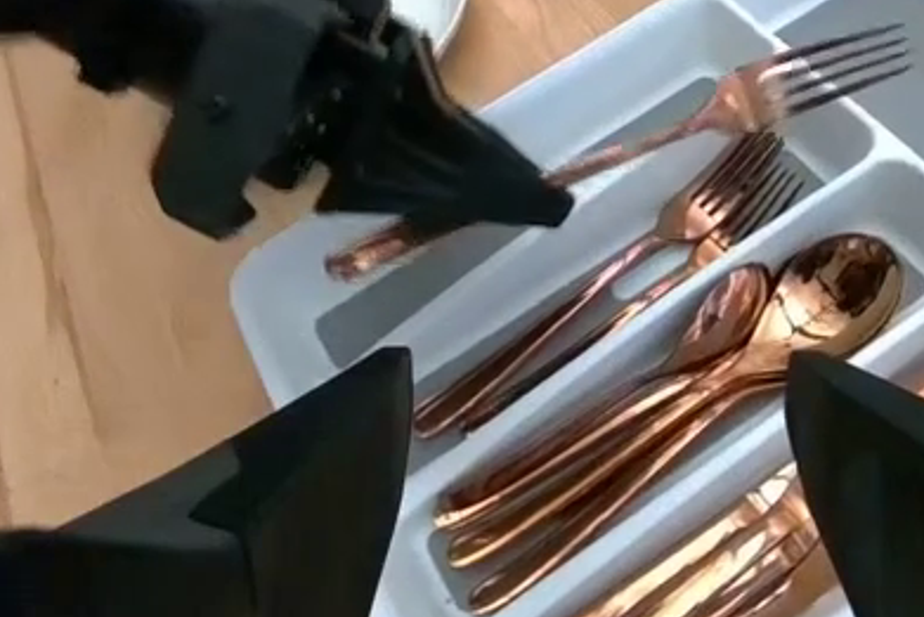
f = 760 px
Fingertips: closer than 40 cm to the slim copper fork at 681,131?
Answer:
Yes
